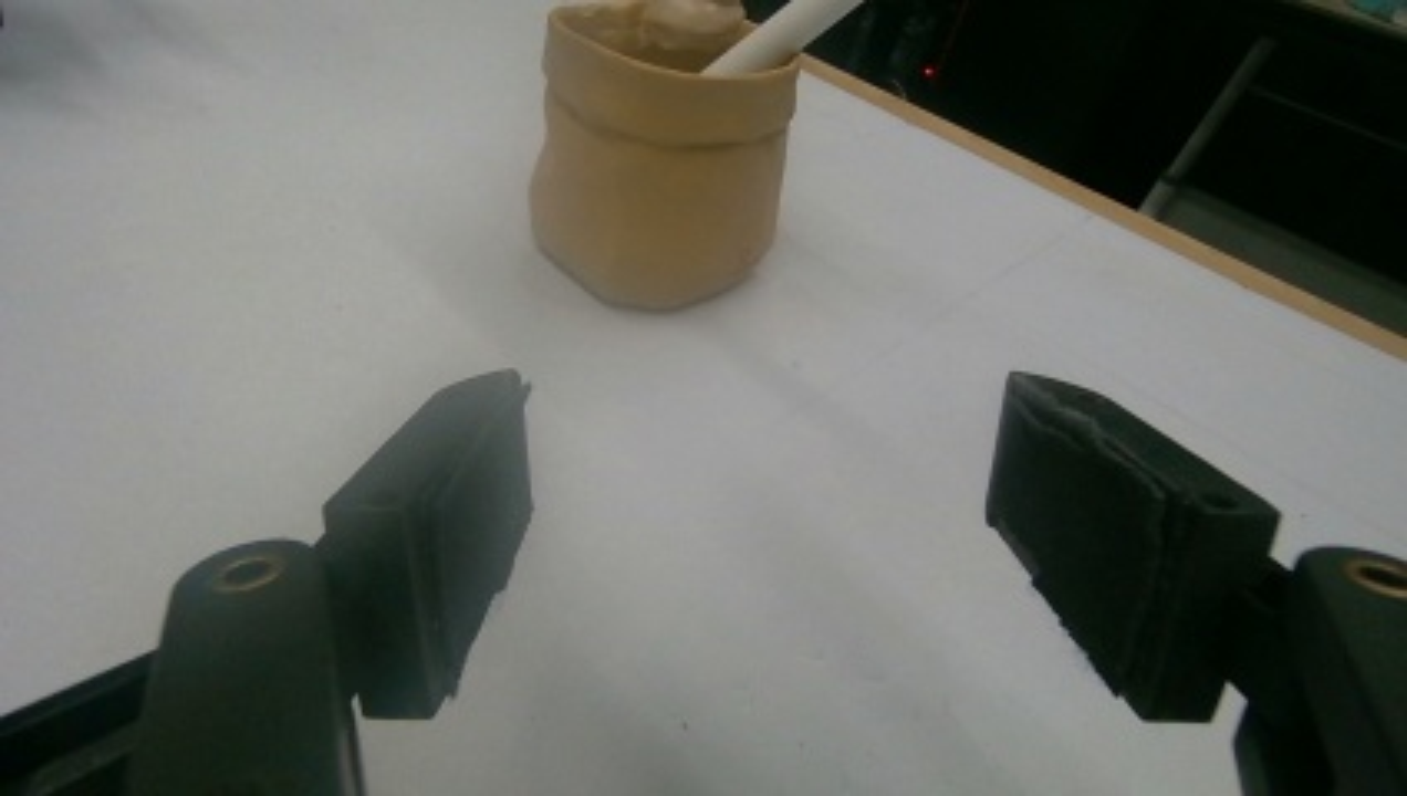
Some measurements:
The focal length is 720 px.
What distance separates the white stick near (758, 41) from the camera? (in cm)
approximately 20.9 centimeters
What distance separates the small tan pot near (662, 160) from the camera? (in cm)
approximately 20.2 centimeters
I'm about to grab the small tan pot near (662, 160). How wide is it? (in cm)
approximately 7.5 centimeters
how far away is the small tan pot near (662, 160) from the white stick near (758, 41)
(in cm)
approximately 4.7 centimeters
